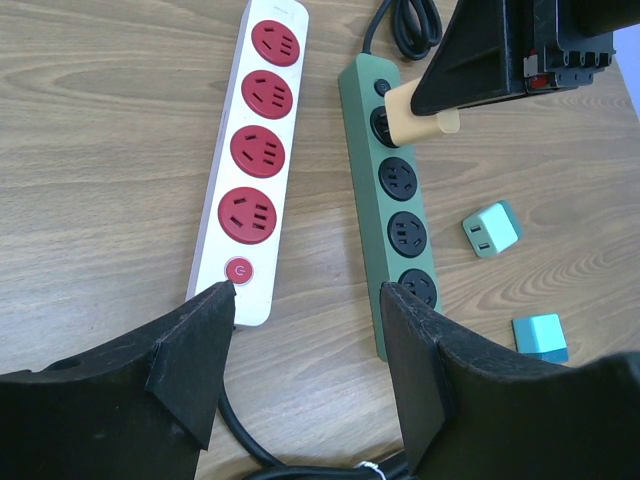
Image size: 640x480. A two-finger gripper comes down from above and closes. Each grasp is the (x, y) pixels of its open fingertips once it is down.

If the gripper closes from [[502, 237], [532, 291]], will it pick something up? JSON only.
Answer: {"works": false, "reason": "finger_hits_object"}

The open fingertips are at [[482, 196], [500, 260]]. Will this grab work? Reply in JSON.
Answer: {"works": true}

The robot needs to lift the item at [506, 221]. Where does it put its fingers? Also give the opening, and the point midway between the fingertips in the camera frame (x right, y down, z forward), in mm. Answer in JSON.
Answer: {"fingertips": [[486, 199], [489, 266]], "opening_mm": 69, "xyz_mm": [159, -13, 376]}

